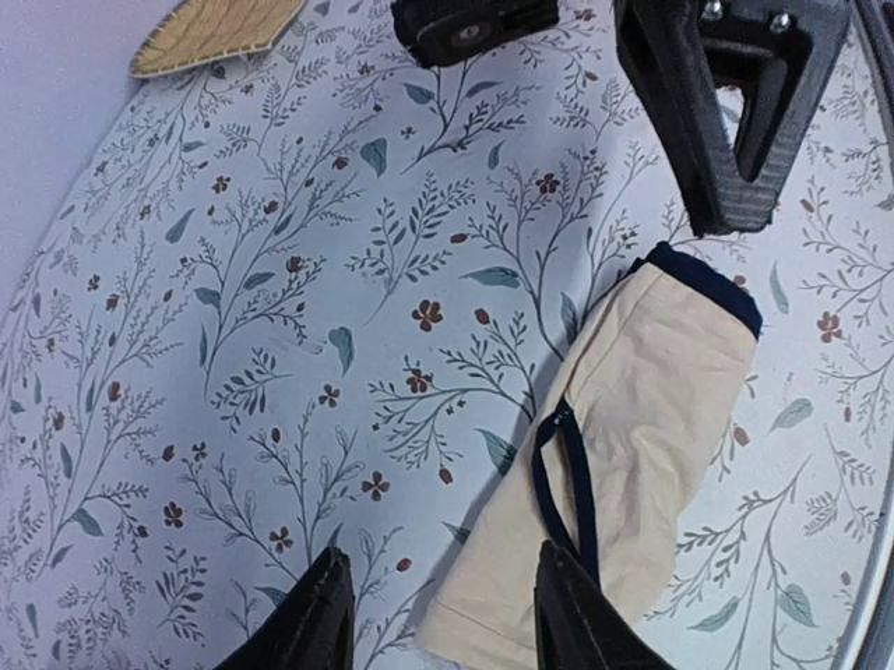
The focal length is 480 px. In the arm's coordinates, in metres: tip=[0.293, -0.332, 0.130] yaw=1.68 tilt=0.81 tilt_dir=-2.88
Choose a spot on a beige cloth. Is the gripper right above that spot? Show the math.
Beige cloth: pixel (650, 380)
Where the gripper would land: (486, 531)
Gap right in the picture: about 0.077 m
Gap up in the picture: about 0.064 m
Picture right, in the arm's axes = (cos(yaw), sin(yaw)) = (cos(1.68), sin(1.68)) = (-0.109, 0.994)
Picture up, in the arm's axes = (-sin(yaw), cos(yaw)) = (-0.994, -0.109)
Move = gap right * picture right + gap up * picture up = 0.077 * (-0.109, 0.994) + 0.064 * (-0.994, -0.109) = (-0.072, 0.070) m
Target = tip + move = (0.293, -0.332) + (-0.072, 0.070) = (0.221, -0.262) m
Distance to move = sqrt((-0.072)^2 + 0.070^2) = 0.100 m
Lined up (within 0.02 m)? 0.100 >= 0.02, so no
